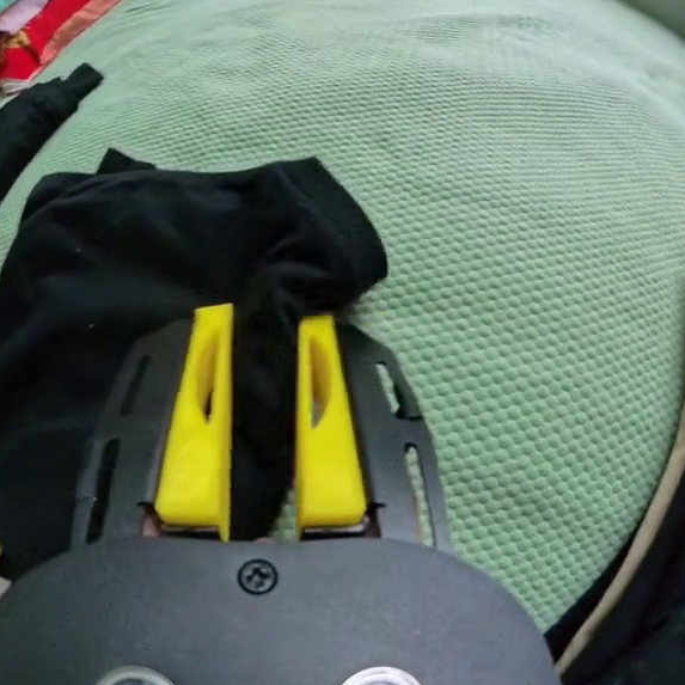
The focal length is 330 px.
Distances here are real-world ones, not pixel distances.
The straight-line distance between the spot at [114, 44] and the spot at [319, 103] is 0.389 m.
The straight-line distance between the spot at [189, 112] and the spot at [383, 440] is 0.267 m.
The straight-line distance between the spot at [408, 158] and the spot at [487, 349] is 0.121 m.
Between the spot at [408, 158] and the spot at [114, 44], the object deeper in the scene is the spot at [114, 44].
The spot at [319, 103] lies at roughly 0.201 m from the camera.
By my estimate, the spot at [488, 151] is 0.187 m from the camera.
